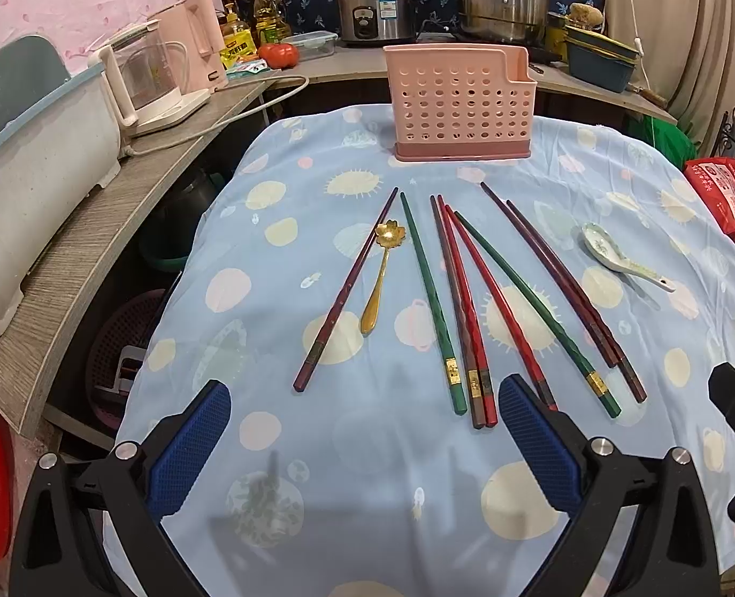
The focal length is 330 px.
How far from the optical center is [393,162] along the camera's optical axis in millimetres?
390

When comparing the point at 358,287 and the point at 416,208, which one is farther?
the point at 416,208

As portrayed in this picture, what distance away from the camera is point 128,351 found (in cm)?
49.9

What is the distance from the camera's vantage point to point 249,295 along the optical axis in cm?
27.5

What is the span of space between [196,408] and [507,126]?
16.73 inches

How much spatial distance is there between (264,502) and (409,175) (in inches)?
13.82

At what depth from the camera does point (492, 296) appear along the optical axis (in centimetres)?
25.2

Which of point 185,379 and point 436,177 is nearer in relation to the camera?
point 185,379

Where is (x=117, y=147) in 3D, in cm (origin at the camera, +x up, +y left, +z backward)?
(22.4, 37.8, -35.2)

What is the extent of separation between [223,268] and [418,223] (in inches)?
7.71

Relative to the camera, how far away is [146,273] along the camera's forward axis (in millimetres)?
601

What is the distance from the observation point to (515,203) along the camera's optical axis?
0.317 m

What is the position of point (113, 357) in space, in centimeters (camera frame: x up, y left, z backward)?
(-12.7, 51.3, -51.3)

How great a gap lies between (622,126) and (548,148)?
63.4cm

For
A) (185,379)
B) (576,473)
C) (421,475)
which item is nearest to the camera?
(576,473)

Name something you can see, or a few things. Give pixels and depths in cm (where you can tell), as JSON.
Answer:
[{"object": "blue spotted cloth", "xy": [307, 442], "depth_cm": 19.5}, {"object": "white tub", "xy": [13, 187]}, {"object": "white ceramic spoon", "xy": [619, 256], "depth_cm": 25.1}, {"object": "pink perforated utensil holder", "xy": [460, 99], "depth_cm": 32.1}, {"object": "kettle", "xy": [157, 80], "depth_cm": 41.1}, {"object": "gold spoon", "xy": [381, 278], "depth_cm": 27.5}]

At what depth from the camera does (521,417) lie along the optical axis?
0.095m

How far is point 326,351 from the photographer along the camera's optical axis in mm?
238
